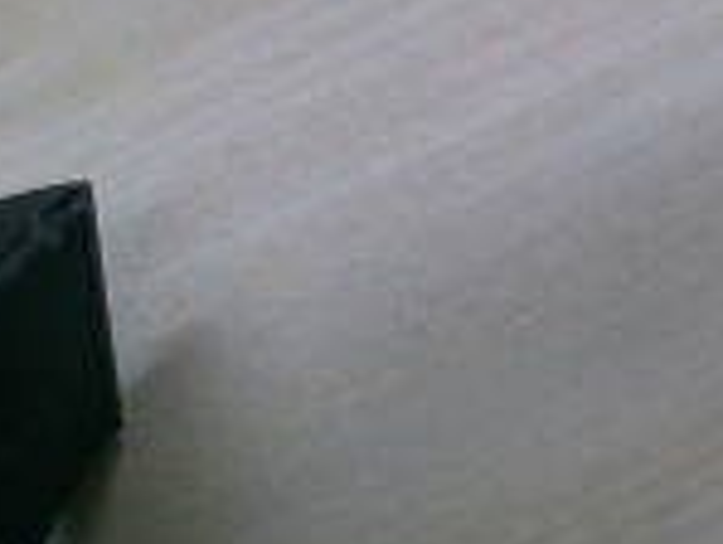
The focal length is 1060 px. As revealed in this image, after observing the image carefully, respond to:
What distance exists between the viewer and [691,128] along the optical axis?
10.5cm

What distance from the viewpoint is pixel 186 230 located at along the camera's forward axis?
0.360ft

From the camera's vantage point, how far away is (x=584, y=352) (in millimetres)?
99

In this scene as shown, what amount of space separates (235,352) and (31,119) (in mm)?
36

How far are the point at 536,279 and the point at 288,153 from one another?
0.029 meters

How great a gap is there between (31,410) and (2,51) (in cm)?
5.6

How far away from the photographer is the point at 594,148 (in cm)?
10.6

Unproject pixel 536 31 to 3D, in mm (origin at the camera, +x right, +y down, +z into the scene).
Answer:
(19, -26, 112)

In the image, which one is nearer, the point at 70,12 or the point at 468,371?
the point at 468,371

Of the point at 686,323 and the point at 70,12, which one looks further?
the point at 70,12

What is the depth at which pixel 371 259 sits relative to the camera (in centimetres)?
10.5

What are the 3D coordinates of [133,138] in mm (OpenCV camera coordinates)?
(-23, -14, 115)

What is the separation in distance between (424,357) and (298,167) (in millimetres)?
24

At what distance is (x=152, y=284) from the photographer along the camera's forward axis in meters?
0.108

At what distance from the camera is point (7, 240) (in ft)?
0.260

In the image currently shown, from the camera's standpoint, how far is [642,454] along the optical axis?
94 millimetres

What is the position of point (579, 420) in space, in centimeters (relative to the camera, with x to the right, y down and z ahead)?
(2.0, 1.4, 9.6)

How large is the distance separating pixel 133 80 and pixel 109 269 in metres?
0.022

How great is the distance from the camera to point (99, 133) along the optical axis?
0.115 m

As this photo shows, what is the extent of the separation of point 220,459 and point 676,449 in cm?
4.1
